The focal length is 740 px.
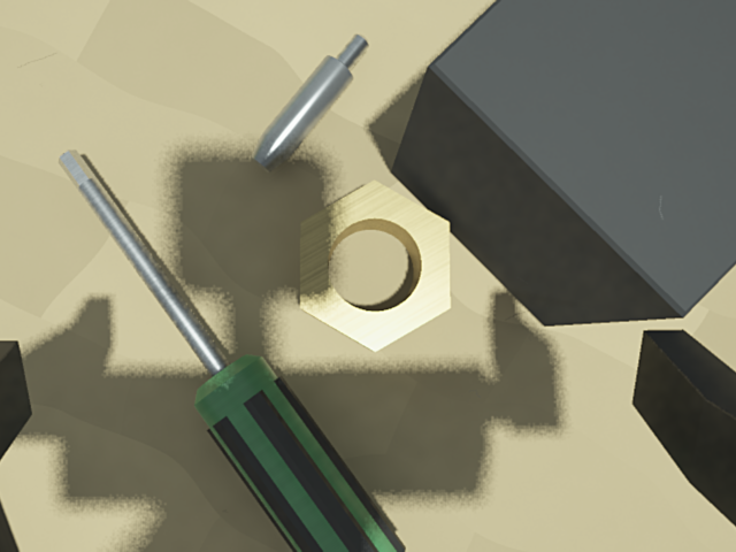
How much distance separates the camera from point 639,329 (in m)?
0.21

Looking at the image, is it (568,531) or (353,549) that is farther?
(568,531)

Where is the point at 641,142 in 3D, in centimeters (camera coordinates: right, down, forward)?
(4.7, -2.3, 13.1)

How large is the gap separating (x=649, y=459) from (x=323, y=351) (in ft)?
0.31

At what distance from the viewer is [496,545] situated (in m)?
0.21

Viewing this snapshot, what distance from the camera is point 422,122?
0.16m

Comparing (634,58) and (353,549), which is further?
(353,549)

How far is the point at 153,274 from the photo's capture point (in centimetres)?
19.4

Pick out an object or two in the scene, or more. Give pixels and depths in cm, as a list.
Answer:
- plug (308, 106): 20.5 cm
- nut (397, 223): 19.3 cm
- screwdriver (257, 416): 18.4 cm
- box (619, 145): 13.1 cm

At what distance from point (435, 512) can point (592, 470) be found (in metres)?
0.05

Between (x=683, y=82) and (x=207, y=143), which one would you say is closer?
(x=683, y=82)

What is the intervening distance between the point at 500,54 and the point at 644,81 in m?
0.03

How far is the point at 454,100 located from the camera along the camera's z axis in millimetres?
134

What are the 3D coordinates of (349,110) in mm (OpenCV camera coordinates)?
(-6, -48, 216)

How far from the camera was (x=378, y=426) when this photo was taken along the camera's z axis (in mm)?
208

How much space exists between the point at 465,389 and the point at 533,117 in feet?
0.33

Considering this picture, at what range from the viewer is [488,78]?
0.13m

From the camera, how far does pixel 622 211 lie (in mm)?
130
